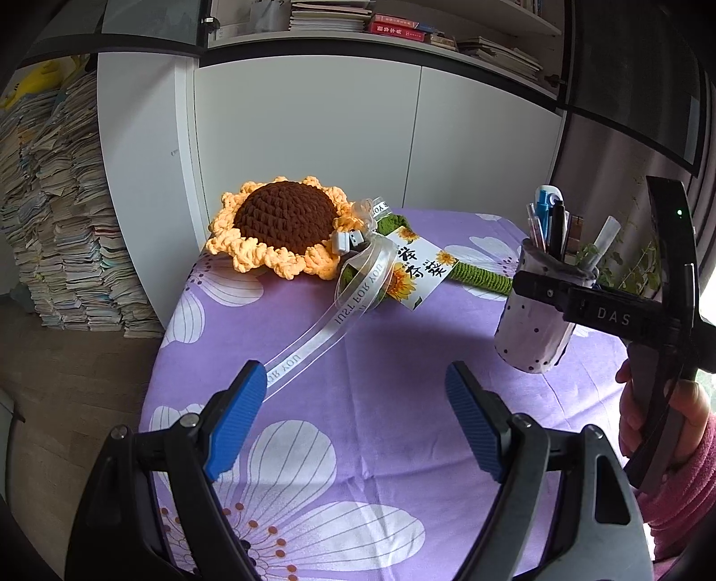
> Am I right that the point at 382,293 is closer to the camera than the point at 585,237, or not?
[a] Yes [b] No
a
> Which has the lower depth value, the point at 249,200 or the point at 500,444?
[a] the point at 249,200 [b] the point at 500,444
b
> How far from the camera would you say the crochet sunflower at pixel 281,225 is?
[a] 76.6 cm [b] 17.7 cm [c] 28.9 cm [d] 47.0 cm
c
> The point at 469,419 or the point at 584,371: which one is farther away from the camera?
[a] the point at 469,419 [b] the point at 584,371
b
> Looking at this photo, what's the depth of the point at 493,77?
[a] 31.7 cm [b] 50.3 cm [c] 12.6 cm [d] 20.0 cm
b
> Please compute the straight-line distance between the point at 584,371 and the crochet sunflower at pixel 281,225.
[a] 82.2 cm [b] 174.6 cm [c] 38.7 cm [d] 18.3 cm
c
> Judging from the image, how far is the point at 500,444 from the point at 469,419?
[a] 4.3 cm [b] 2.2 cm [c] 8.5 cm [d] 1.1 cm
b
